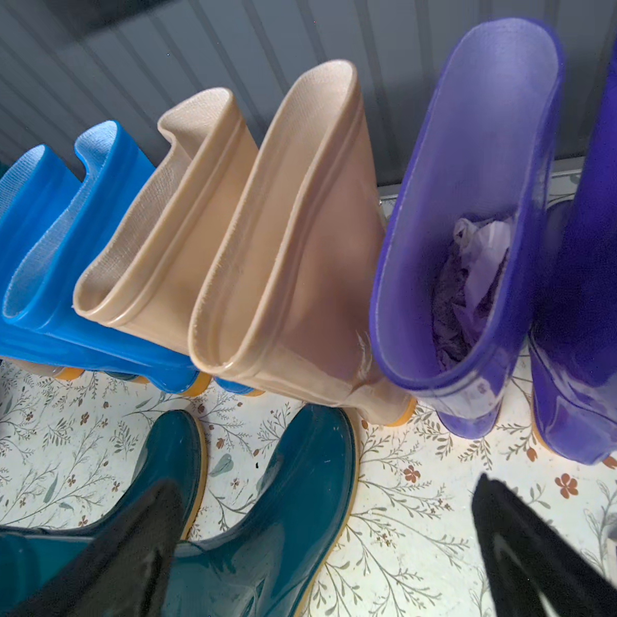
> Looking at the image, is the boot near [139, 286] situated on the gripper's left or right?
Left.
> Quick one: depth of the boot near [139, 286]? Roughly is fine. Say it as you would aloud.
Eighteen centimetres.
